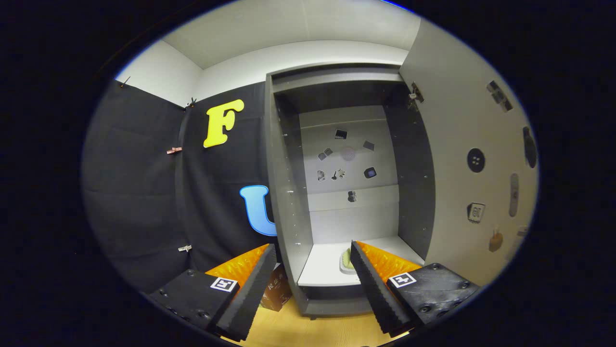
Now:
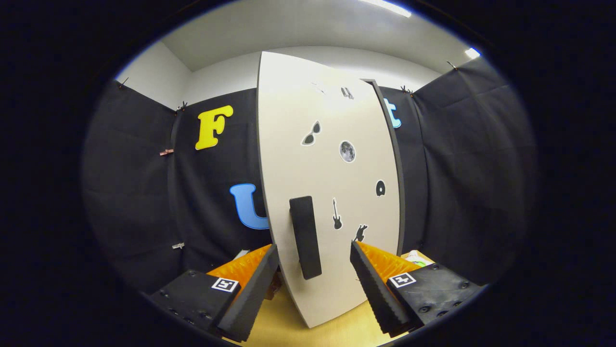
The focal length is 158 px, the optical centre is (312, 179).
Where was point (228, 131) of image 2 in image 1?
[239, 126]
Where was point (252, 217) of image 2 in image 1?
[263, 222]
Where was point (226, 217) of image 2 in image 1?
[235, 221]
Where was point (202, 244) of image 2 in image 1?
[210, 247]
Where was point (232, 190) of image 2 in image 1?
[242, 192]
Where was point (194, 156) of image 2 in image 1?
[202, 154]
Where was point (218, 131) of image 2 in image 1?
[228, 127]
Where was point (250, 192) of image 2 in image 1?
[262, 195]
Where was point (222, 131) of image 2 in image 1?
[232, 127]
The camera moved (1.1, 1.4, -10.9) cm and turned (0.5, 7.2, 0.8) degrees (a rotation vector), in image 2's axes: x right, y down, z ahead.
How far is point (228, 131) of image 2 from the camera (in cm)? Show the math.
Match in image 1: (239, 126)
Lens distortion: too large to triangulate
Estimated depth ≈ 74.1 cm
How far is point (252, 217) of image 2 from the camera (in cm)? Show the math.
Match in image 1: (263, 222)
Lens distortion: too large to triangulate
Estimated depth ≈ 72.5 cm
